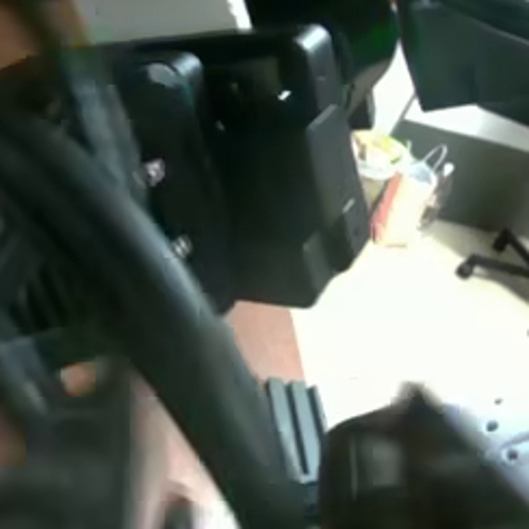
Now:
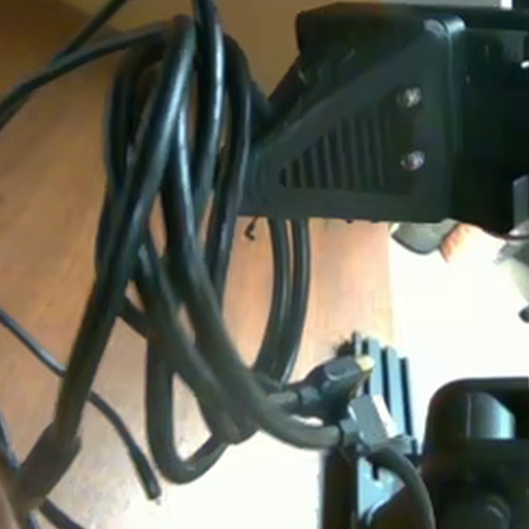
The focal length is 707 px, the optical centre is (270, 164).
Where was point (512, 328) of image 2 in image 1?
[450, 290]
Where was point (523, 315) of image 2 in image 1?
[460, 272]
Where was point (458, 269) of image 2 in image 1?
[387, 246]
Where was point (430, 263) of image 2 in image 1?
hidden
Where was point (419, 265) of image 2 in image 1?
hidden
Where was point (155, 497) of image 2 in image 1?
out of view
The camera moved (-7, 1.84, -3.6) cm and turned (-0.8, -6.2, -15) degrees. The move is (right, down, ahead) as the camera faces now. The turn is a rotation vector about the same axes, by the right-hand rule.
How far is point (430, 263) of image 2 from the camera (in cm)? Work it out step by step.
Same point in image 1: hidden, so can't triangulate
Depth by eye ≈ 259.4 cm
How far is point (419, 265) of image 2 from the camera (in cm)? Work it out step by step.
Same point in image 1: hidden, so can't triangulate
Depth by eye ≈ 254.7 cm
